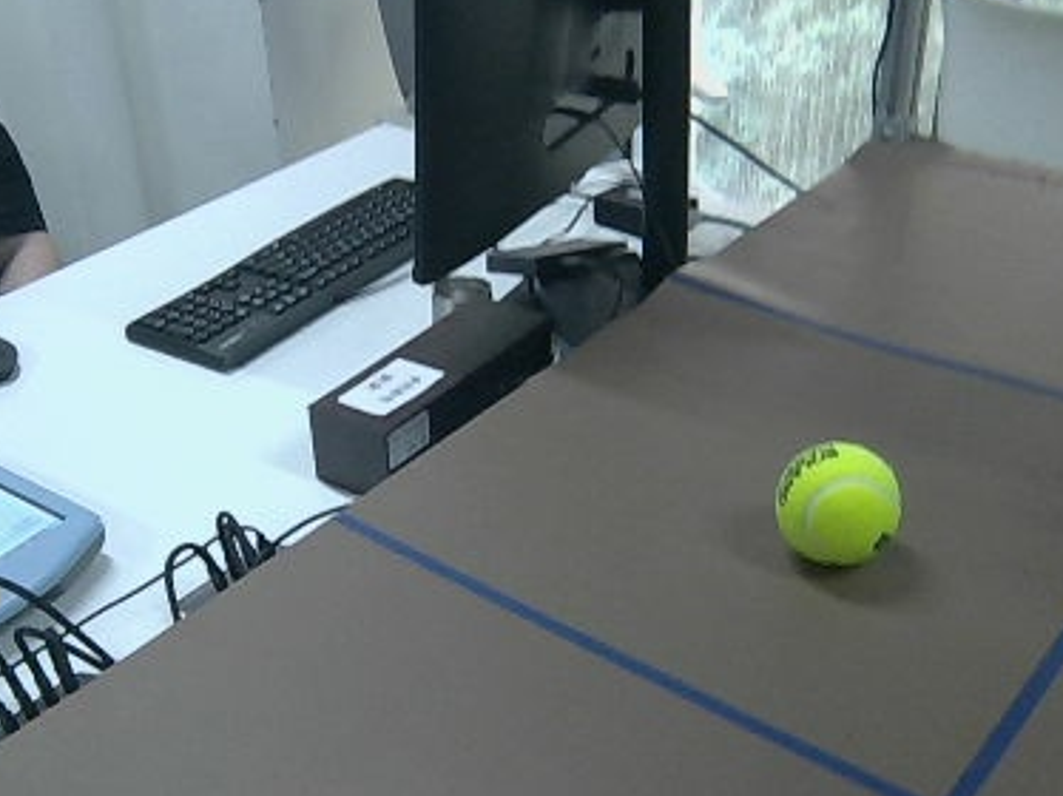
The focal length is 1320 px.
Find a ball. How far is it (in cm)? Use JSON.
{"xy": [839, 490], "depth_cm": 73.2}
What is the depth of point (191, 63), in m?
2.502
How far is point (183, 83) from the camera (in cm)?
254.1
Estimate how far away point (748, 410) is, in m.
0.916
